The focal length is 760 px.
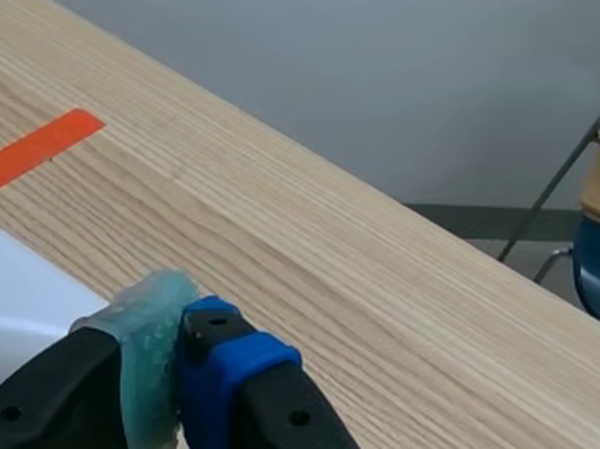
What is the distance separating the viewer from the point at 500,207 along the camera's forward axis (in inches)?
57.00

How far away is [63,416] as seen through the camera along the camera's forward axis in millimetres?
88

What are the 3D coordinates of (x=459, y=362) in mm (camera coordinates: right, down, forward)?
(69, 60, 330)

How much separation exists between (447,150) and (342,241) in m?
1.033

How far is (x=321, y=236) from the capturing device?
37.0cm

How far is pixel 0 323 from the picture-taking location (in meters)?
0.232

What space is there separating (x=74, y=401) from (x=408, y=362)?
24.7 cm

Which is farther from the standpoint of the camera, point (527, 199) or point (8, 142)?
point (527, 199)

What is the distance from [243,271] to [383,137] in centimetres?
103.0

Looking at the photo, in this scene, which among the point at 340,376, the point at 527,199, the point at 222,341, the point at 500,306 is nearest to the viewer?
the point at 222,341

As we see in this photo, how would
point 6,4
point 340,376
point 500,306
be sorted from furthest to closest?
1. point 6,4
2. point 500,306
3. point 340,376

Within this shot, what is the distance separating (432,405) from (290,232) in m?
0.108

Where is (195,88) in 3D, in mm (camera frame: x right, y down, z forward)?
(-60, -76, 437)

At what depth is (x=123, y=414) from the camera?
0.106 metres

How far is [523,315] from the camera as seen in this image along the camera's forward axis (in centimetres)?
36.1

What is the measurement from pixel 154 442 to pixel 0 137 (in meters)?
0.293

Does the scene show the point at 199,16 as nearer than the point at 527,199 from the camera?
Yes

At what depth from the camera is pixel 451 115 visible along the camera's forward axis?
132.4 cm

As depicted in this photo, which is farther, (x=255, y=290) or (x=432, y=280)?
(x=432, y=280)

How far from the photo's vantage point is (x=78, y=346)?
103 mm

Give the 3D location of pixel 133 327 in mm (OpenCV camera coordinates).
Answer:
(-25, 15, 110)

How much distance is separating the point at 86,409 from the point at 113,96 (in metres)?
0.342

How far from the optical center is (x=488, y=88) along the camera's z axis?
129.3 centimetres
